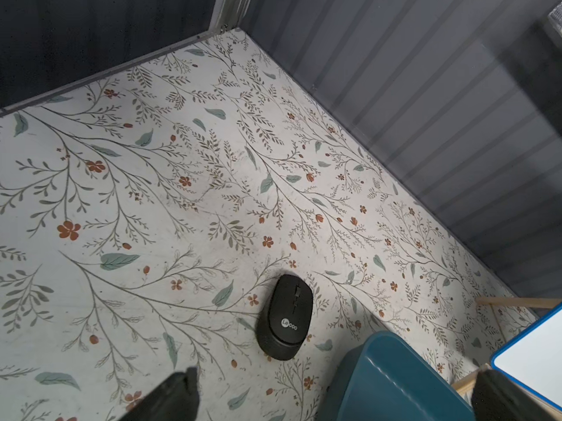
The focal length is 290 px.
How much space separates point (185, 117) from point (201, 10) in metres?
0.257

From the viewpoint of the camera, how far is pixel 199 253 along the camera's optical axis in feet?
1.220

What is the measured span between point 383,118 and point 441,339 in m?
0.425

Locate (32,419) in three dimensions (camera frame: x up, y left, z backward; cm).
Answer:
(-15.0, 18.6, -25.8)

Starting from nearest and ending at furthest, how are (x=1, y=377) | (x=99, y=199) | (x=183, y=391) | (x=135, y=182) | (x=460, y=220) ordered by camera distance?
1. (x=183, y=391)
2. (x=1, y=377)
3. (x=99, y=199)
4. (x=135, y=182)
5. (x=460, y=220)

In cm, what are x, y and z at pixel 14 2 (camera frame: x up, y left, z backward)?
(18.9, 25.2, -34.1)

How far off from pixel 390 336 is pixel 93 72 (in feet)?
1.761

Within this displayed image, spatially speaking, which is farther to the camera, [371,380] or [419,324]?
[419,324]

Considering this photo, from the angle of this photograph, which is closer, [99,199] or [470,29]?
[99,199]

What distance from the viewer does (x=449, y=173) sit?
0.599m

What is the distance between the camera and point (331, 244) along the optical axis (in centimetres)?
46.6

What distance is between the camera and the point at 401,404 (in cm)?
38.2

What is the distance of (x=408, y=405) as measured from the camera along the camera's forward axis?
384 millimetres

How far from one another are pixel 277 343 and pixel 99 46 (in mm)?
441

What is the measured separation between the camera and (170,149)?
1.381 ft

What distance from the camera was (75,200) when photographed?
0.345m

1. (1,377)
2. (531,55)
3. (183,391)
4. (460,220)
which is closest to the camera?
(183,391)

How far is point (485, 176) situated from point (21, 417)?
730mm

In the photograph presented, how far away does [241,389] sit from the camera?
1.051ft

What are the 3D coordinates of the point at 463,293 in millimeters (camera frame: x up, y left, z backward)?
(-164, -382, -556)

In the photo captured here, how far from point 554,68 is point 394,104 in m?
0.266

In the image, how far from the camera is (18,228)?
0.314m

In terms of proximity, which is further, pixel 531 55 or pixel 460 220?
pixel 460 220
